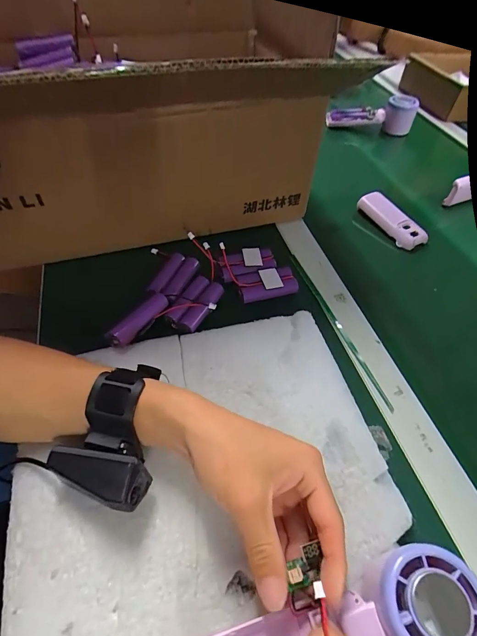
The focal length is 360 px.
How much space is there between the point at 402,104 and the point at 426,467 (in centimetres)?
70.0

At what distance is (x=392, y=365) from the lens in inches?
14.12

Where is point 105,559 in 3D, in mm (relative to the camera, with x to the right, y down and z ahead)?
(-89, 161, 240)

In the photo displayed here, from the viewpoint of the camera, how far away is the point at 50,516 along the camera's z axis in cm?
25.6

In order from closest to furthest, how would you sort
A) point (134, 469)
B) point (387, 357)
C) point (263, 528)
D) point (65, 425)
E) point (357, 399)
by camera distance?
point (263, 528) < point (134, 469) < point (65, 425) < point (357, 399) < point (387, 357)

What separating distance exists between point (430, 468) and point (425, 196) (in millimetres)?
874

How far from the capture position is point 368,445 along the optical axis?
0.302 metres

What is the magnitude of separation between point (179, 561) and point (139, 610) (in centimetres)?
3.4

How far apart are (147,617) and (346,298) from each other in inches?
13.43

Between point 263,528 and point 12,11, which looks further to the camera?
point 12,11

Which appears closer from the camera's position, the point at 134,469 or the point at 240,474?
the point at 240,474

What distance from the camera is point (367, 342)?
0.379 meters

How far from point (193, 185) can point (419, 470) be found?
42.7cm

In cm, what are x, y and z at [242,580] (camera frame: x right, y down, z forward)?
(0.3, 17.8, 24.4)

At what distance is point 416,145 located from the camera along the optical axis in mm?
851

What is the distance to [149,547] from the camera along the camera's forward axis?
9.72 inches

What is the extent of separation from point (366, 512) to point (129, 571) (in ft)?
0.562

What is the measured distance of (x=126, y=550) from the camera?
0.802 ft

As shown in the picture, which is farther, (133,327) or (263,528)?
(133,327)

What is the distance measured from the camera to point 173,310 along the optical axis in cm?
36.7

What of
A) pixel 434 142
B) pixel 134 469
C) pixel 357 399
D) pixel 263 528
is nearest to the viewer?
pixel 263 528

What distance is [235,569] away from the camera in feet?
0.805

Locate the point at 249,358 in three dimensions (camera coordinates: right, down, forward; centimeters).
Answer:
(1.0, 3.8, 34.1)
